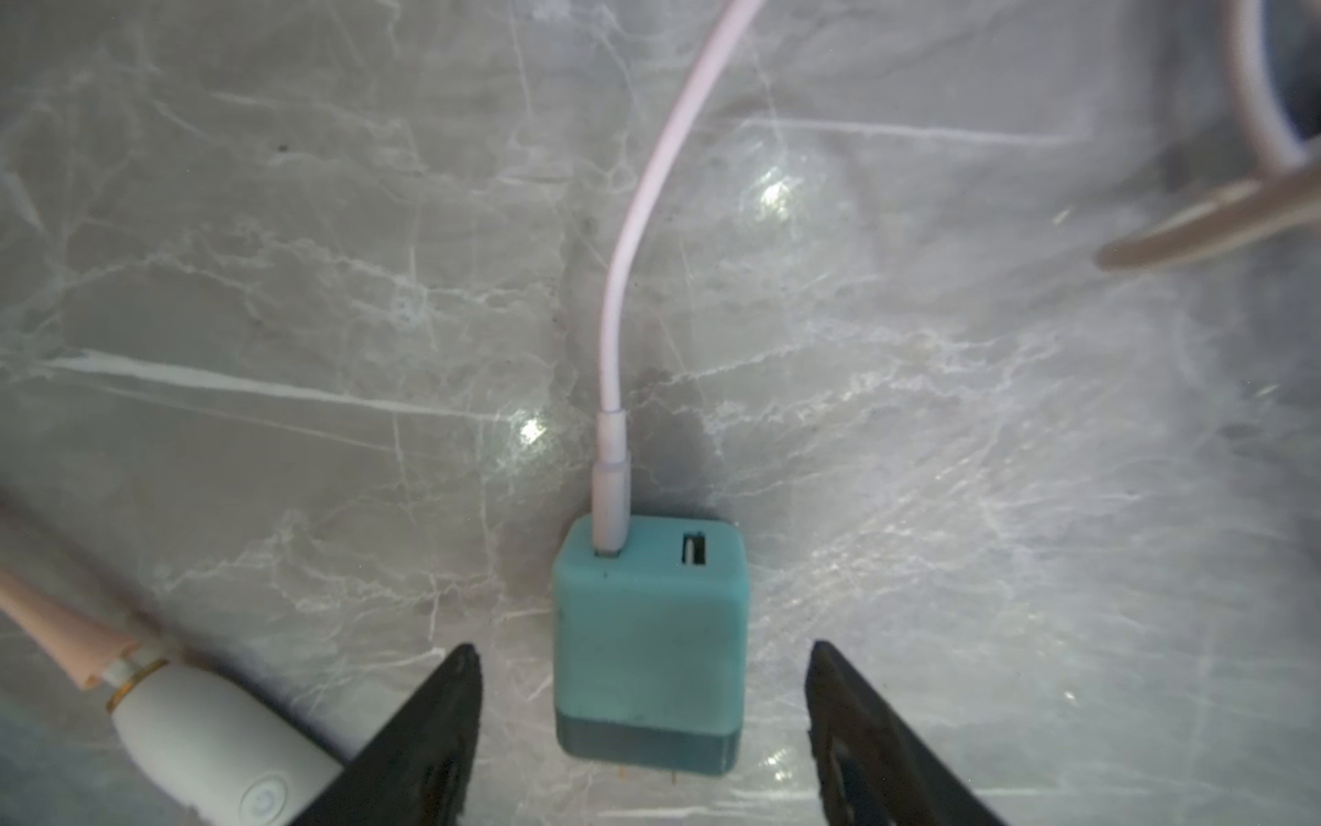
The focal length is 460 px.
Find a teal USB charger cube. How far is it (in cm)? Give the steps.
Position in the image: (649, 606)
Edge pixels: (554, 639), (746, 648)
Apparent span = sqrt((746 - 554)^2 + (648 - 639)^2) = 192 px
Real span ≈ 3.9 cm
Depth = focal length * real span / apparent span = 460 * 3.9 / 192 = 9.3 cm
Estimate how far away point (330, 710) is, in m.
0.141
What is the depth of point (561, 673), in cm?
9.8
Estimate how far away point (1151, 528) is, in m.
0.103
